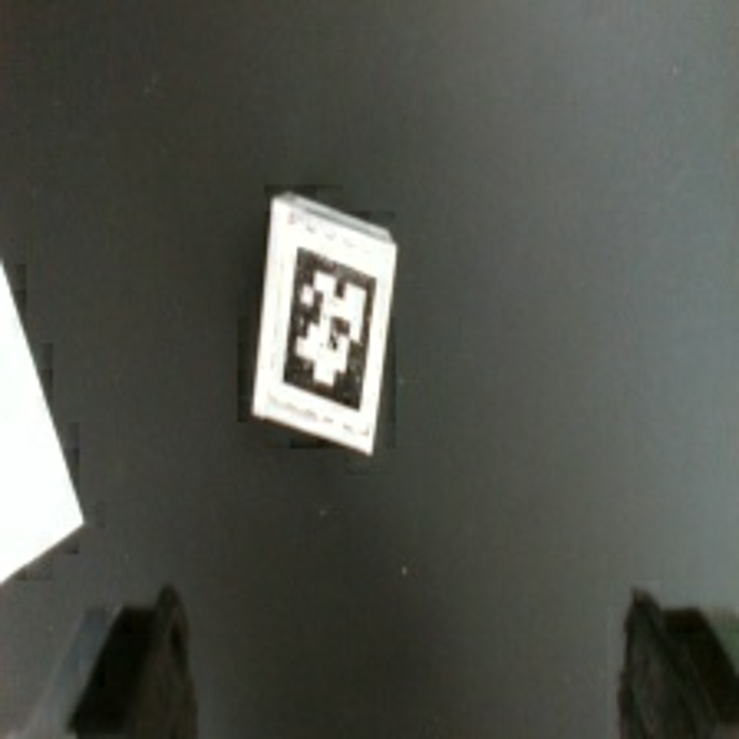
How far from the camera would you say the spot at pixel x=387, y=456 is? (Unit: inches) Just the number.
6.5
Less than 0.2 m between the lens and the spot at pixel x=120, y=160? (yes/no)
Yes.
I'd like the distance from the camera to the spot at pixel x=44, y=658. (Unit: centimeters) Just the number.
16.9
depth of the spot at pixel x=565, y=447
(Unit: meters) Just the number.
0.166
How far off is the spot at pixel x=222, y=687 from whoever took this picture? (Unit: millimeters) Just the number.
172
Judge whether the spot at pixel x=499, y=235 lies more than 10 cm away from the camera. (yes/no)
Yes.
